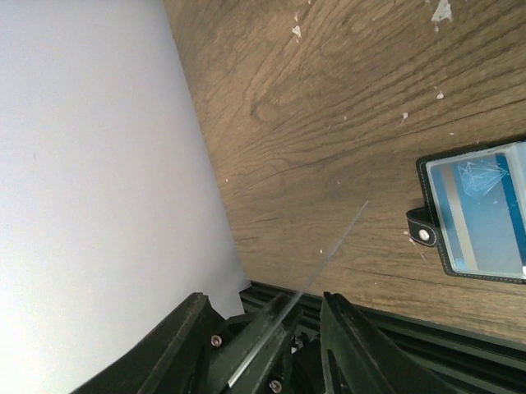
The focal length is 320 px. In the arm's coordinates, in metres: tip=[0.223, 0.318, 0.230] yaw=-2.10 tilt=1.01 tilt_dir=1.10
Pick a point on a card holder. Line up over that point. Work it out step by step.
Card holder: pixel (472, 215)
Where the gripper would land: right of the image
Gap right in the image ≈ -0.035 m
Gap up in the image ≈ -0.051 m
Image right, in the arm's axes = (cos(yaw), sin(yaw)) = (cos(-2.10), sin(-2.10)) = (-0.505, -0.863)
Image up, in the arm's axes = (-sin(yaw), cos(yaw)) = (0.863, -0.505)
Move = gap right × image right + gap up × image up = -0.035 × (-0.505, -0.863) + (-0.051) × (0.863, -0.505) = (-0.026, 0.056) m
Goal = tip + move = (0.223, 0.318) + (-0.026, 0.056) = (0.197, 0.374) m
Length of the move = √((-0.026)² + 0.056²) = 0.062 m
Lined up to begin with (within 0.02 m)? 0.062 ≥ 0.02, so no
